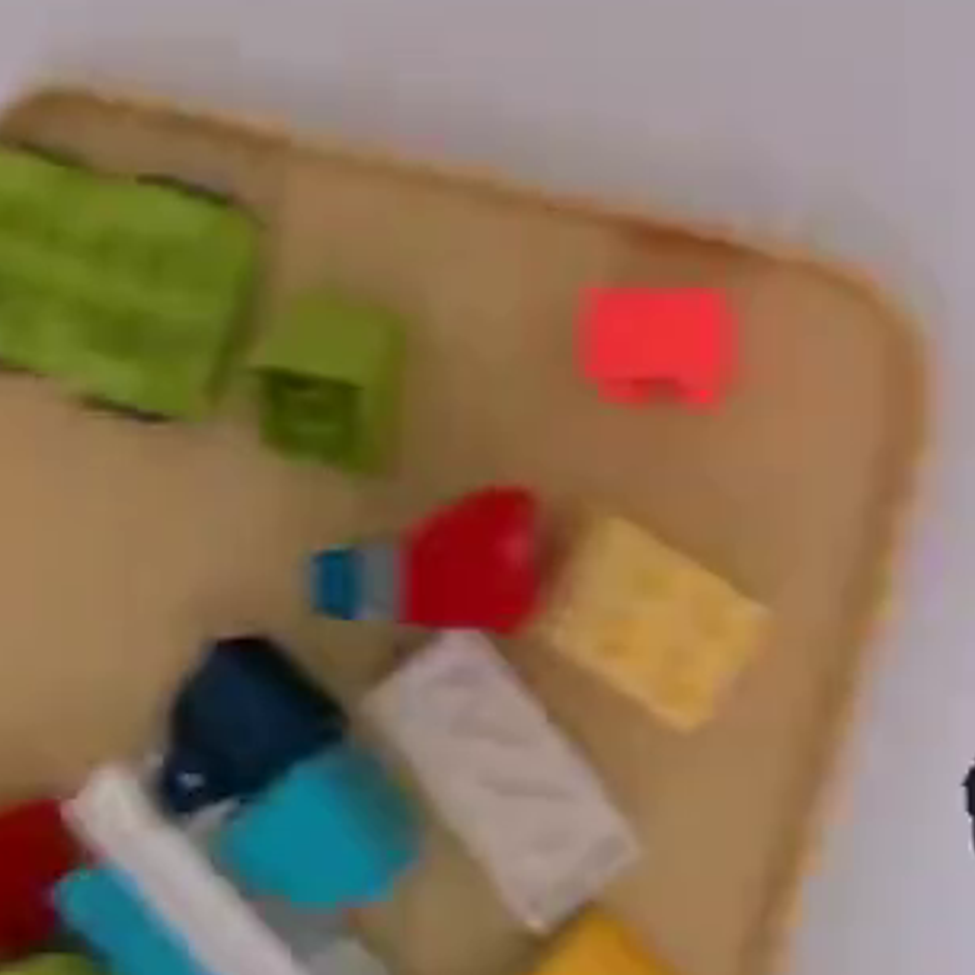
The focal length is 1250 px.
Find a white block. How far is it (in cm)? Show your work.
Position in the image: (503, 775)
Opposite edges: (409, 657), (595, 897)
Span in pixels = √((595 − 409)² + (897 − 657)²) = 304 px
Physical span ≈ 6.7 cm
Distance = focal length × physical span ÷ span in pixels = 1250 × 6.7 ÷ 304 = 27.5 cm
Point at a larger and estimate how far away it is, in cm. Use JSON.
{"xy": [91, 282], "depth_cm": 32.8}
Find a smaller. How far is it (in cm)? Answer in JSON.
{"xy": [334, 385], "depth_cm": 30.4}
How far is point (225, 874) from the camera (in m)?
0.281
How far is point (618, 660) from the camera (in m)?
0.279
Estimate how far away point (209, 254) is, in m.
0.319
